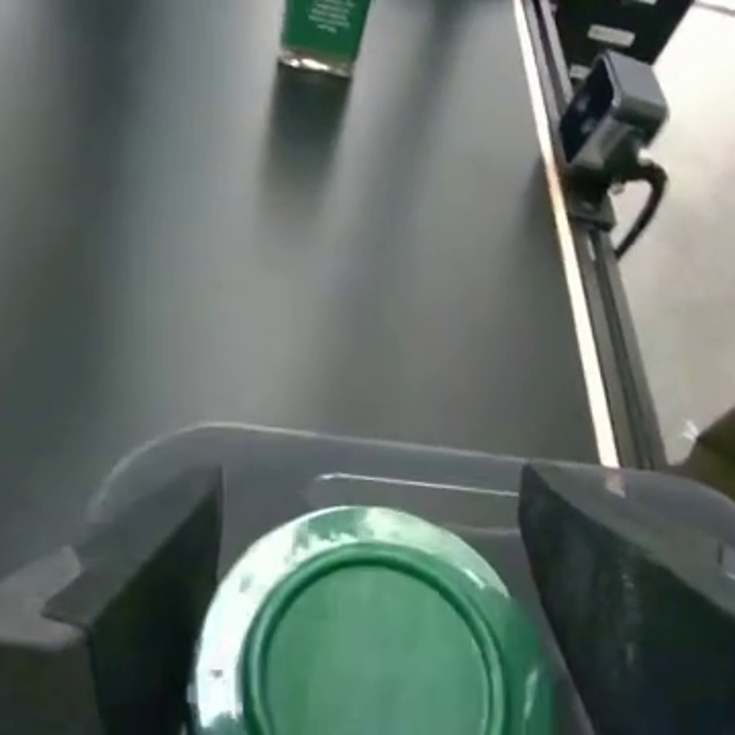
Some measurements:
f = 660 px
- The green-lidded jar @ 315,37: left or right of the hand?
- Left
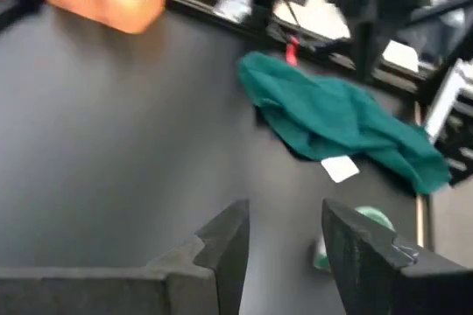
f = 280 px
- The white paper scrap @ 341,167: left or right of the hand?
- Right
